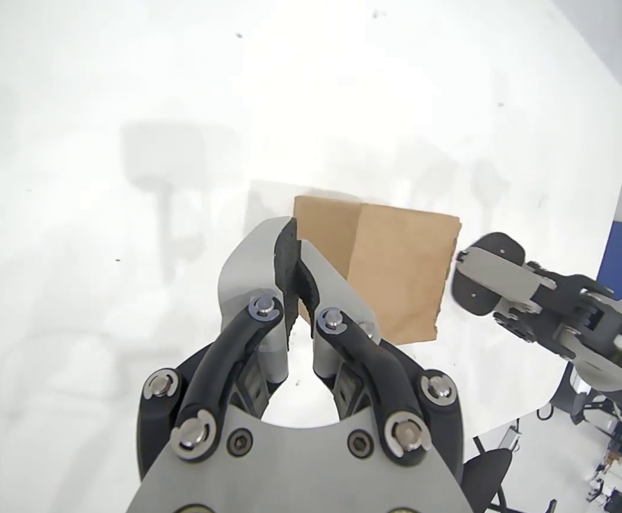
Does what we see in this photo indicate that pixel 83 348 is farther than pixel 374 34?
No

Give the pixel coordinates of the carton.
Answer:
(403, 274)

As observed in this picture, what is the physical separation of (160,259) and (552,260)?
0.519 metres

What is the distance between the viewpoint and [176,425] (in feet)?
0.192

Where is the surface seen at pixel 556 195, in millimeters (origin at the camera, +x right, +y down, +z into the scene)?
(340, -84, 387)

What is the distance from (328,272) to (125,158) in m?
0.133

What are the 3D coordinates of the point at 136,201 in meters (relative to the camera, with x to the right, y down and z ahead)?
(-0.102, -0.032, 0.159)

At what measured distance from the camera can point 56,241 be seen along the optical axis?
14.4 cm

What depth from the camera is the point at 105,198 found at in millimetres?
151

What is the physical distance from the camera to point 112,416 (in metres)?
0.185

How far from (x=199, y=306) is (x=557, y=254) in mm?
510

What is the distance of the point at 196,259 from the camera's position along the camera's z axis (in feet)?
0.605

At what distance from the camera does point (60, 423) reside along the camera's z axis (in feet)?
0.558

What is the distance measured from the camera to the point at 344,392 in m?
0.085

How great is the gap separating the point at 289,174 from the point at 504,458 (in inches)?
66.84

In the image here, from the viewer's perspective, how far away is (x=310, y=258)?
0.385ft

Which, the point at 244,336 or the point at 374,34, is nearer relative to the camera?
the point at 244,336

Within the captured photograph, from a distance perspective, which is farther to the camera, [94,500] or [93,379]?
[94,500]
